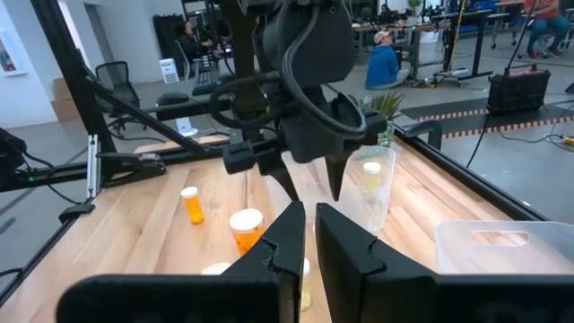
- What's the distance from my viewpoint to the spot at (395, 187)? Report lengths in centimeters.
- 52.8 cm
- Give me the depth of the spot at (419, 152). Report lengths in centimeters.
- 64.3 cm
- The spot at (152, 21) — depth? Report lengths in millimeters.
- 4891 mm
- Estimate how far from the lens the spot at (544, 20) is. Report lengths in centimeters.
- 383.8 cm
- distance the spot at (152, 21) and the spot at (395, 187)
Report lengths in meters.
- 5.560 m
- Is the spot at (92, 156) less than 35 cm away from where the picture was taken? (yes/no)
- no
